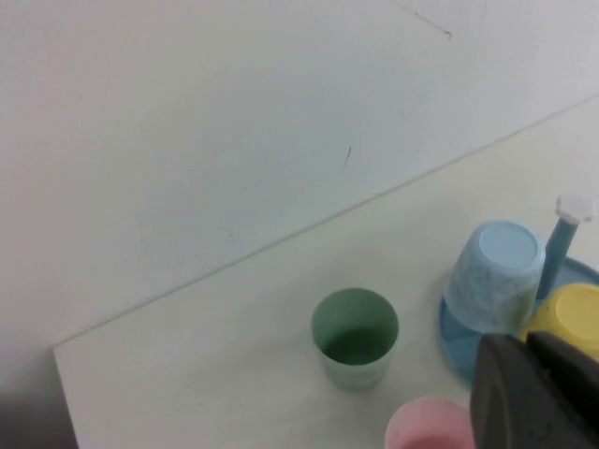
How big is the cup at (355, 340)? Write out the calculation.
Real span ≈ 9.8 cm
Opposite edges: (355, 288), (355, 390)
Span in pixels = 390 - 288 = 102 px
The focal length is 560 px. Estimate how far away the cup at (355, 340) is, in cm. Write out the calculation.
Distance = focal length × real span / span in pixels = 560 × 9.8 / 102 = 53.8 cm
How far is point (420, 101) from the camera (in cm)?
62.1
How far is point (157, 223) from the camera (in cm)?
56.6
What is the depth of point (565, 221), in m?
0.478
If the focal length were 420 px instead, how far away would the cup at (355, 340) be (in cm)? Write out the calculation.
Distance = focal length × real span / span in pixels = 420 × 9.8 / 102 = 40.4 cm
